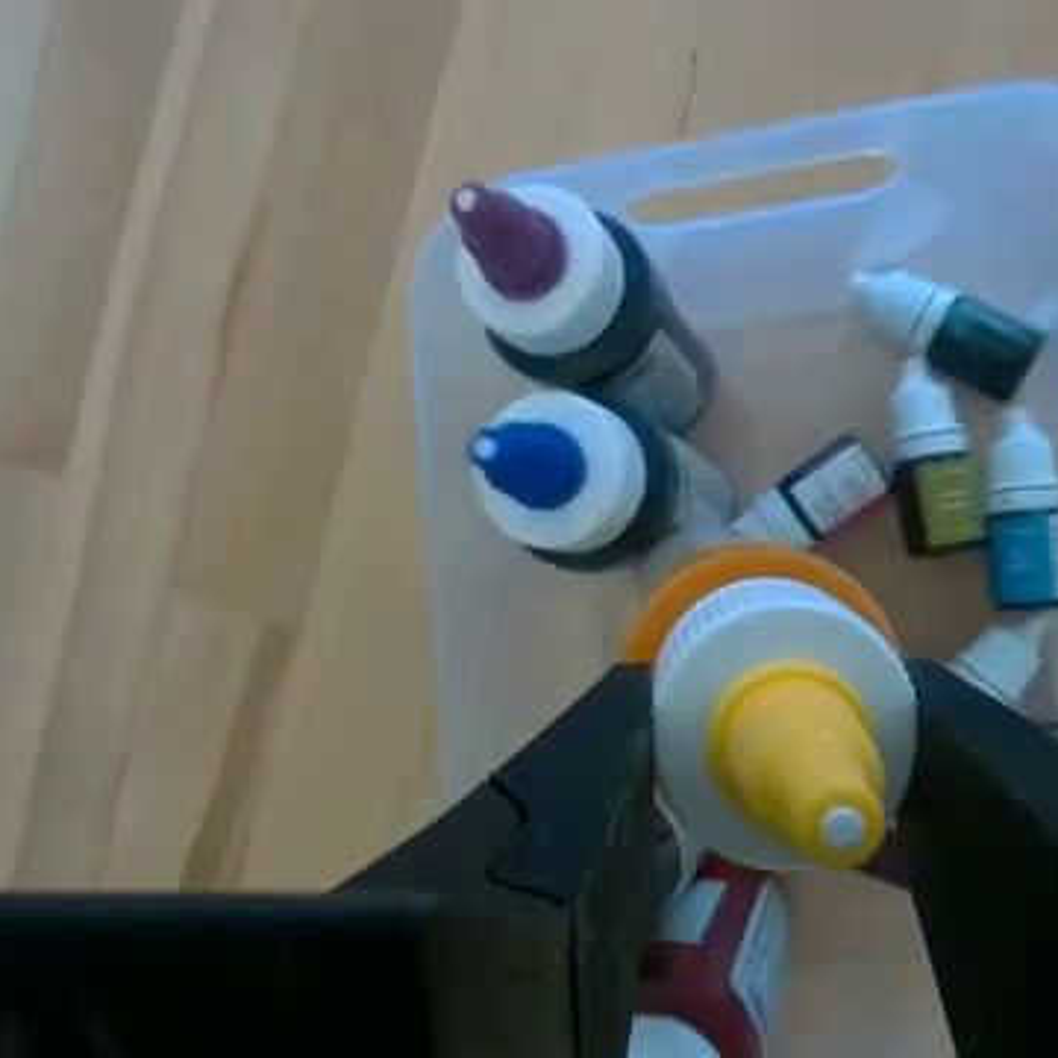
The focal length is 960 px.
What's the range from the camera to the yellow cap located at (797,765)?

8.0 centimetres

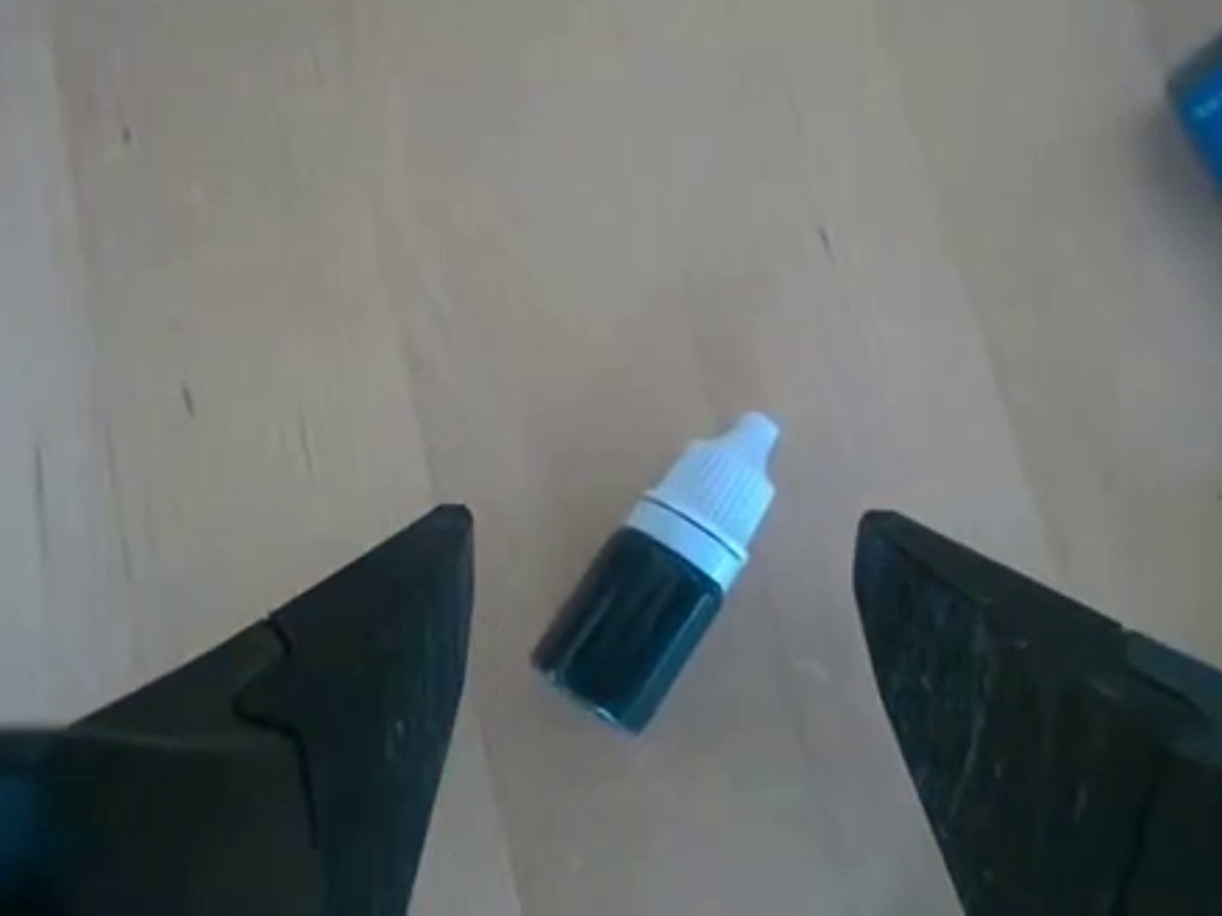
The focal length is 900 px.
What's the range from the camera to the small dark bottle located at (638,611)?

12.1 centimetres

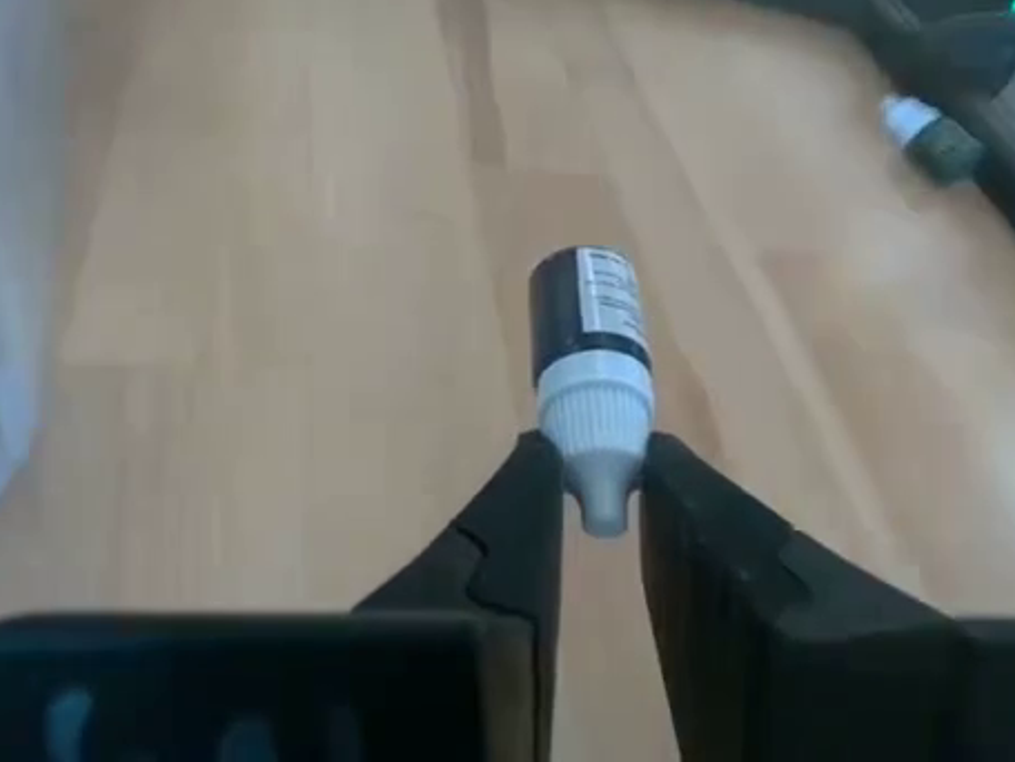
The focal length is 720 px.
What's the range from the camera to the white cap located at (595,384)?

10.2 centimetres

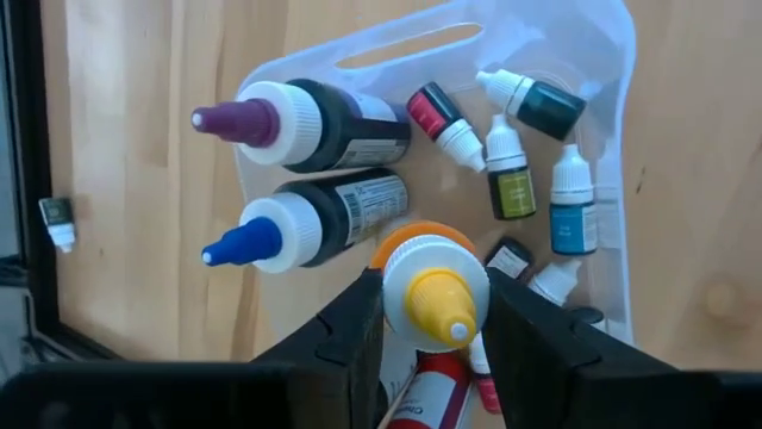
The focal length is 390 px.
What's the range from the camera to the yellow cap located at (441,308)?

8.2 centimetres

